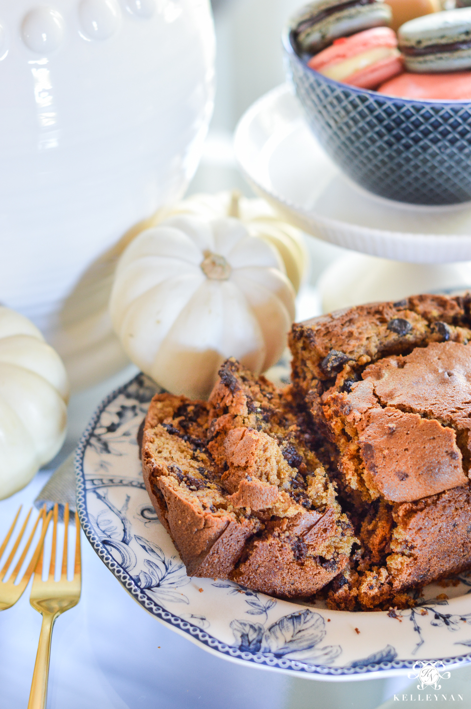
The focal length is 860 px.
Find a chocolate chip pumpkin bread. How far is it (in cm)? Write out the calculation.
Pixel: (246, 487)
Edges: (171, 395), (318, 589)
Size in pixels = √((318 − 171)² + (589 − 395)²) = 243 px
Actual size ≈ 10.2 cm
Distance = focal length × actual size / size in pixels = 860 × 10.2 / 243 = 36.1 cm
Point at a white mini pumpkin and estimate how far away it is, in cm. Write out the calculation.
Pixel: (199, 301)
Edges: (110, 310), (293, 294)
Size in pixels = √((293 − 110)² + (310 − 294)²) = 184 px
Actual size ≈ 9.4 cm
Distance = focal length × actual size / size in pixels = 860 × 9.4 / 184 = 43.9 cm
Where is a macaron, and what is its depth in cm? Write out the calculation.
Pixel: (361, 58)
Edges: (309, 66), (399, 53)
Size in pixels = √((399 − 309)² + (66 − 53)²) = 91 px
Actual size ≈ 4.7 cm
Distance = focal length × actual size / size in pixels = 860 × 4.7 / 91 = 44.4 cm
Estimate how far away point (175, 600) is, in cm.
34.5
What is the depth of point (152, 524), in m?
0.375
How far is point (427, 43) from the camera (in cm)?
42.2
